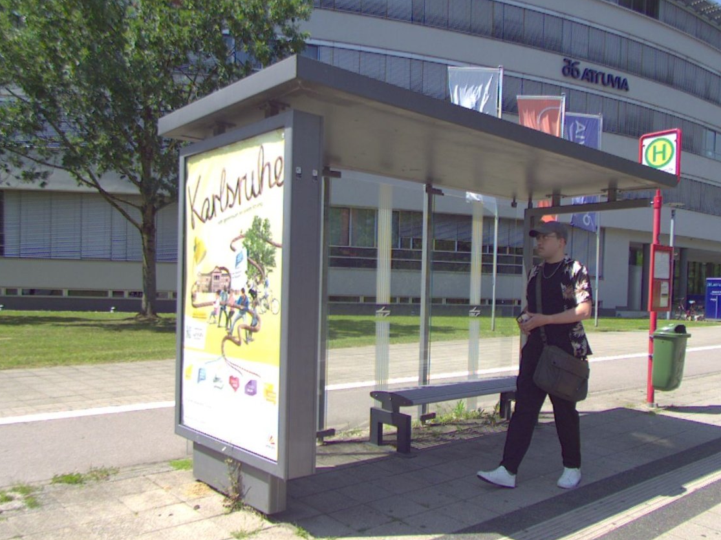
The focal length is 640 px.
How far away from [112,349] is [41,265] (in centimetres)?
1796

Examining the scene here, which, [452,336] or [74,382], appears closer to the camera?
[74,382]

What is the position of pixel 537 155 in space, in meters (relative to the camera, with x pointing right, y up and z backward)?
(1.33, 0.82, -4.95)

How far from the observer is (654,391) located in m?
8.20

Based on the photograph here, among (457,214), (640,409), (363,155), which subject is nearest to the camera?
(363,155)

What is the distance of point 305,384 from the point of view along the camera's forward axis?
8056 millimetres

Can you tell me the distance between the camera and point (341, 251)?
28.8 meters

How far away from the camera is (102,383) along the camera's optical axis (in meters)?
7.40

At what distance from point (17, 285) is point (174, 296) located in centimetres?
625

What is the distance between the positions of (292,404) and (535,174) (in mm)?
3322

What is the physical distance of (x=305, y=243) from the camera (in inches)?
134

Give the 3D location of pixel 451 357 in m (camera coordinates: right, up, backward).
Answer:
(1.59, -1.48, -11.20)

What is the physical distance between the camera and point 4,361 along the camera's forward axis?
28.6 ft

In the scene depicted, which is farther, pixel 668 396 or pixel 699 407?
pixel 668 396

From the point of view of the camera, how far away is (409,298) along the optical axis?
29.8 meters

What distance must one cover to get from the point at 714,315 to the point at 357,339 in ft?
79.1

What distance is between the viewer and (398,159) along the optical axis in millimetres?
5663

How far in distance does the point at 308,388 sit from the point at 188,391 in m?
3.59

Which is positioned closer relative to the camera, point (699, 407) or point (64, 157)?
point (699, 407)

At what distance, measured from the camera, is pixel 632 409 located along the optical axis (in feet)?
23.4

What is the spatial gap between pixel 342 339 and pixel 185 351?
9.36 meters

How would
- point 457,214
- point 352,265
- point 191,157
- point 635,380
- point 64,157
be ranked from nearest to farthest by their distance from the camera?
point 191,157 < point 635,380 < point 64,157 < point 352,265 < point 457,214

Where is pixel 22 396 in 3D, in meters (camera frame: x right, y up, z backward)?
(-3.47, -1.25, -6.43)
